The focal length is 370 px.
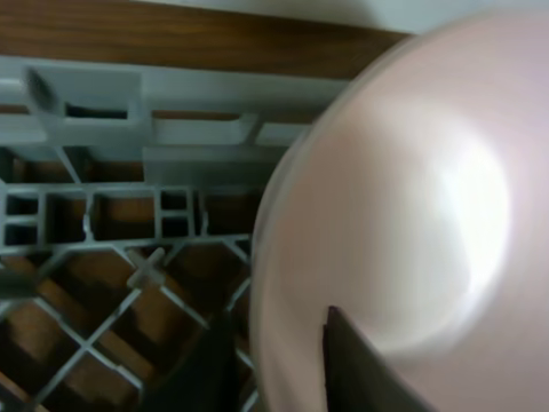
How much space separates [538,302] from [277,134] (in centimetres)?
11.2

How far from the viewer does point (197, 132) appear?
141mm

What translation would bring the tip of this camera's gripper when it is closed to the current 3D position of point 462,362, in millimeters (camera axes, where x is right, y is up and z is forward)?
(66, -20, 33)

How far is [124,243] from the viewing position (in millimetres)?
179

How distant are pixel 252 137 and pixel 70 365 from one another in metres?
0.130

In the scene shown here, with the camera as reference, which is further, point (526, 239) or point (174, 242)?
point (174, 242)

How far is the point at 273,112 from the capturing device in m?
0.136

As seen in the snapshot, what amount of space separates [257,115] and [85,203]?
0.104 meters

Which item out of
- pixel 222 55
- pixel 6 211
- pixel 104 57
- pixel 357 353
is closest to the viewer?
pixel 357 353

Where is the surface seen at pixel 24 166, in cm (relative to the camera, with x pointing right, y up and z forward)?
(-11.8, 1.9, 17.2)

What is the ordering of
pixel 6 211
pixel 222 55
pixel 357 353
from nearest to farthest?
pixel 357 353 < pixel 6 211 < pixel 222 55

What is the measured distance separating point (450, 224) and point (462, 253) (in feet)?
0.040

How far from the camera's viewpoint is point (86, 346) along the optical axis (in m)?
0.164

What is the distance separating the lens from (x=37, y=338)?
0.546 feet

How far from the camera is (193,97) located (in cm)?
12.0

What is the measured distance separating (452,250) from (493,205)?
0.068ft

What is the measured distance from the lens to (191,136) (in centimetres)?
14.2

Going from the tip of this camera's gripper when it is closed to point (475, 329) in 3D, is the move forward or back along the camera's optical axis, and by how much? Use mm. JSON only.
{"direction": "forward", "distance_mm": 37}

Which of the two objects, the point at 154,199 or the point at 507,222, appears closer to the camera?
the point at 507,222

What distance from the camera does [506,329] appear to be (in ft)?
0.425

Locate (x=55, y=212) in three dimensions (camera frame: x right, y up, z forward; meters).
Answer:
(-0.106, -0.003, 0.177)

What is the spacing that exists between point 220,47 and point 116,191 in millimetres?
118

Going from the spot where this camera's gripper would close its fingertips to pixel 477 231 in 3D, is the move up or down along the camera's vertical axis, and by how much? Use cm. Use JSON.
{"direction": "up", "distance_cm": 2.5}

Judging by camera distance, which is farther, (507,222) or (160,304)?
(160,304)

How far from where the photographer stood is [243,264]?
0.656ft

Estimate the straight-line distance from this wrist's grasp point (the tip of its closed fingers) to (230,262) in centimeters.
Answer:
10.6

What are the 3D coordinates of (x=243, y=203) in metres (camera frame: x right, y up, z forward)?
(-0.018, 0.002, 0.210)
